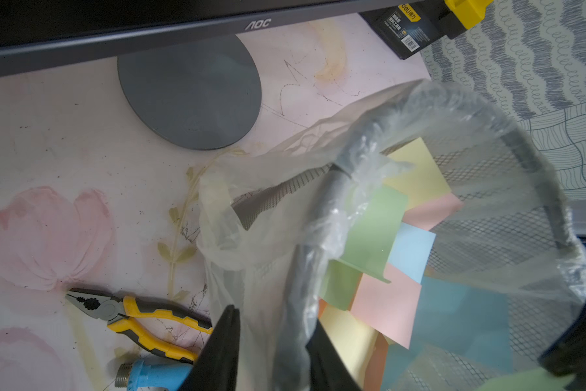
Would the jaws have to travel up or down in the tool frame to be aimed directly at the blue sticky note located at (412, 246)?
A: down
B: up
A
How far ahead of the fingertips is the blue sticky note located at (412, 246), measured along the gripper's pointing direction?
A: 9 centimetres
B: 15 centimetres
A
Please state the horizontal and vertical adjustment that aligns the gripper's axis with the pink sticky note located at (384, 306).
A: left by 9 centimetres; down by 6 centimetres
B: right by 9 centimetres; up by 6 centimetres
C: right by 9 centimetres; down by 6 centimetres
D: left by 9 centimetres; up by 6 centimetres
C
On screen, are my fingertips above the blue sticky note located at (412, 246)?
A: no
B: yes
A
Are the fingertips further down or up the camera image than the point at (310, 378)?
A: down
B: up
B
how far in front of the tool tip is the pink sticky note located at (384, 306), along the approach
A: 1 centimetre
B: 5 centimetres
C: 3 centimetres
B
